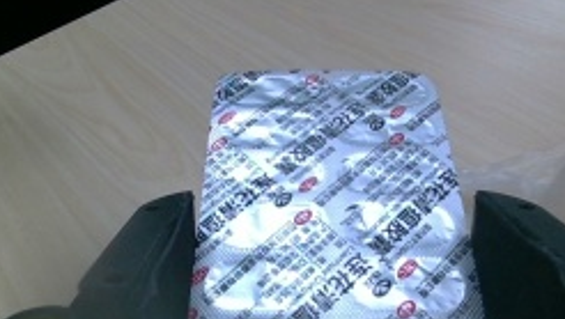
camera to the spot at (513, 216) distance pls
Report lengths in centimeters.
About 8.1 centimeters.

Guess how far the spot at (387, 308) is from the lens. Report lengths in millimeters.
The camera is 82 millimeters from the spot at (387, 308).

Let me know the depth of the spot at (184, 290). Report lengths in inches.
The spot at (184, 290) sits about 3.3 inches away.

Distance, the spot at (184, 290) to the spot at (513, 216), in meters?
Roughly 0.056 meters in a straight line.

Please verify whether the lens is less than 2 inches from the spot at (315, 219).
no

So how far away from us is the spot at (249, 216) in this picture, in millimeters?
Depth: 94 millimeters.

